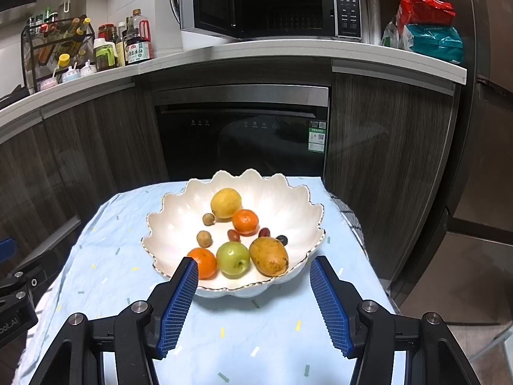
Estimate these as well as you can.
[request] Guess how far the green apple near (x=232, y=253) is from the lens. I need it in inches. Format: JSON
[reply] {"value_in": 12.2}
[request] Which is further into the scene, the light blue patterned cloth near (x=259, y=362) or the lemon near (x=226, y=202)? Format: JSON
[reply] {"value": "lemon"}
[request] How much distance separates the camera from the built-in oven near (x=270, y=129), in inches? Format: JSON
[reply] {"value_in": 23.8}
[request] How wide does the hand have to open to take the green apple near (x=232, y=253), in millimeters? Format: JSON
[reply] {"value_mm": 47}
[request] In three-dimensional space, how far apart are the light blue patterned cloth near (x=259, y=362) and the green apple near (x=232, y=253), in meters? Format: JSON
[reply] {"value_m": 0.149}
